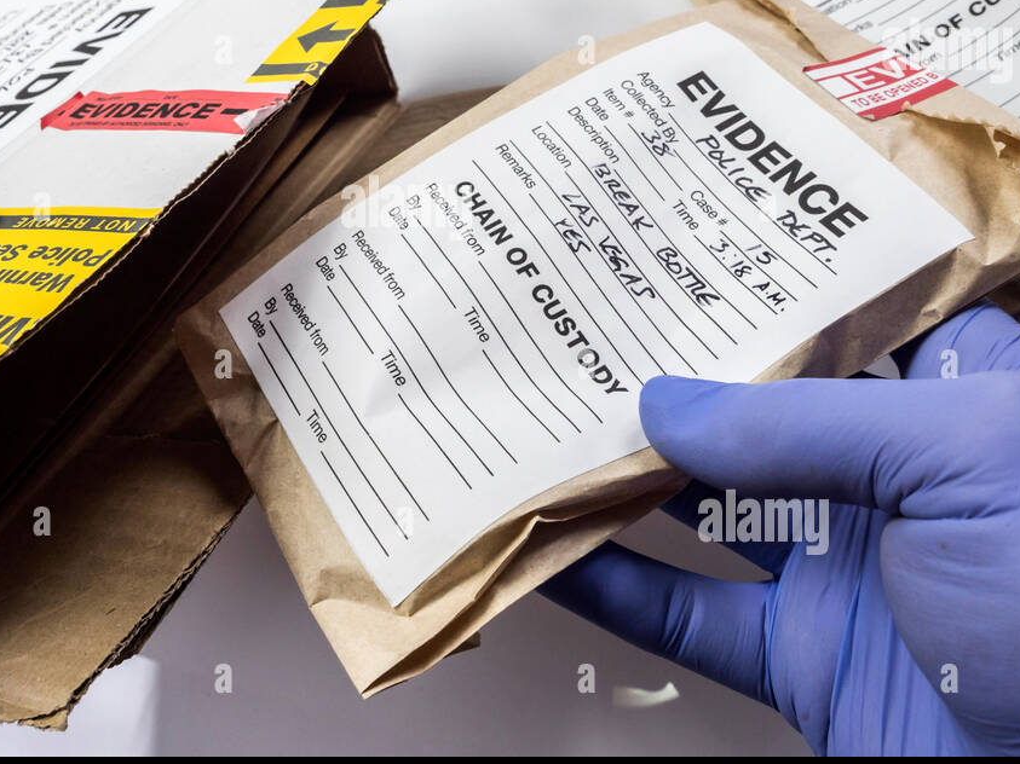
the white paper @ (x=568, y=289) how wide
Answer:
0.086 meters
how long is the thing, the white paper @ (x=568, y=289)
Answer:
0.157 meters
